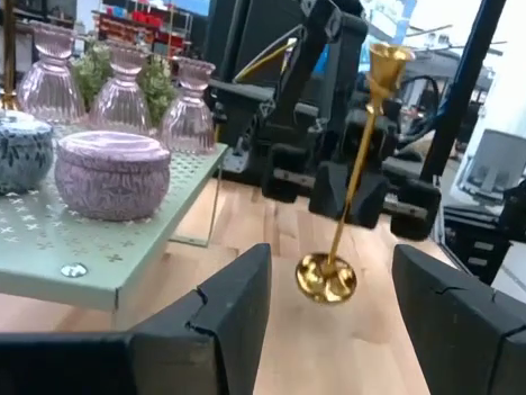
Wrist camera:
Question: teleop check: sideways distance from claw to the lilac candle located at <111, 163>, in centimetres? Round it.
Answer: Approximately 11 centimetres left.

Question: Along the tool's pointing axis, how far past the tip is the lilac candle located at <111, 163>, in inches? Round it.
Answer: 3 inches.

